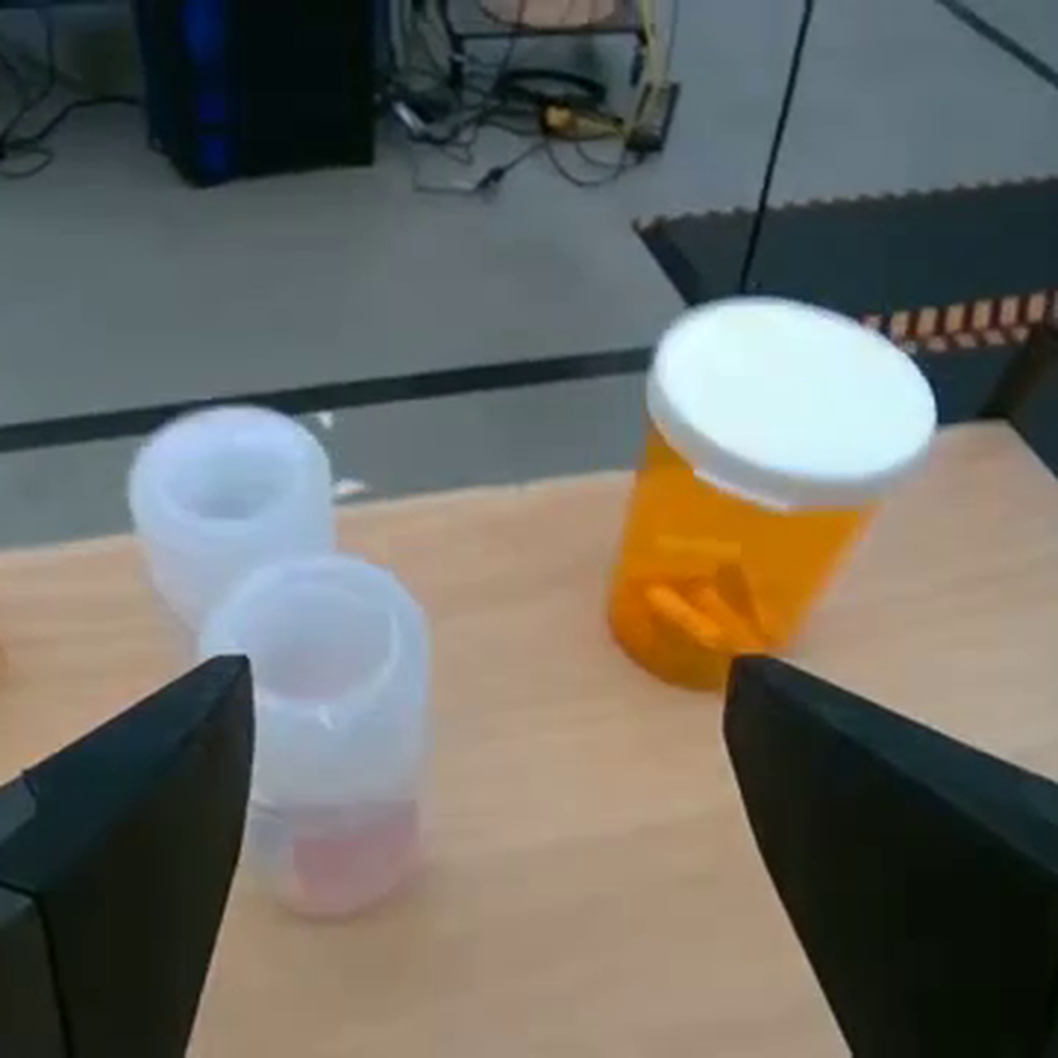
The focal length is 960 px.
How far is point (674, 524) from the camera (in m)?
0.17
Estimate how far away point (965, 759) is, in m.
0.07
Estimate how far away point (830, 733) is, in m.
0.08
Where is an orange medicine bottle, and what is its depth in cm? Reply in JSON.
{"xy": [789, 395], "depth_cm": 15.0}
